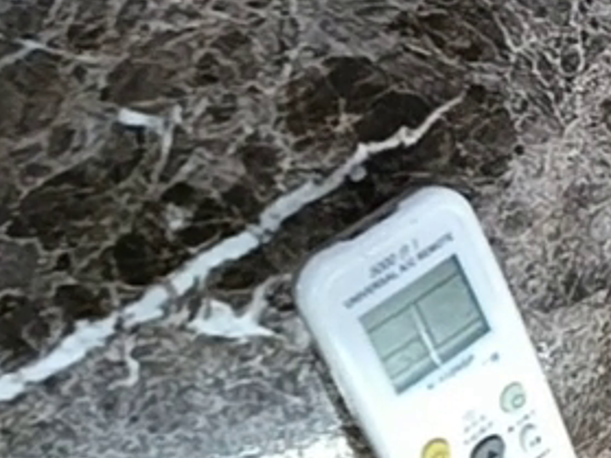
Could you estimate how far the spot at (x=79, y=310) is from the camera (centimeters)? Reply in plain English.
The distance from the camera to the spot at (x=79, y=310) is 17.6 centimeters.

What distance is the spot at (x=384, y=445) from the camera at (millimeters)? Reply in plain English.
From the viewpoint of this photo, the spot at (x=384, y=445) is 179 millimeters away.

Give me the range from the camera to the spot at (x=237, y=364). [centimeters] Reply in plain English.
The z-distance from the camera to the spot at (x=237, y=364) is 18.9 centimeters.

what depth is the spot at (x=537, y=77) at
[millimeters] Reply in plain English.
The spot at (x=537, y=77) has a depth from the camera of 211 millimeters.

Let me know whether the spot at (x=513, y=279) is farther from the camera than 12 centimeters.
yes

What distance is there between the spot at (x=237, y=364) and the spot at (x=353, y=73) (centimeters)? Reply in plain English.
Between the spot at (x=237, y=364) and the spot at (x=353, y=73), the distance is 8.1 centimeters.

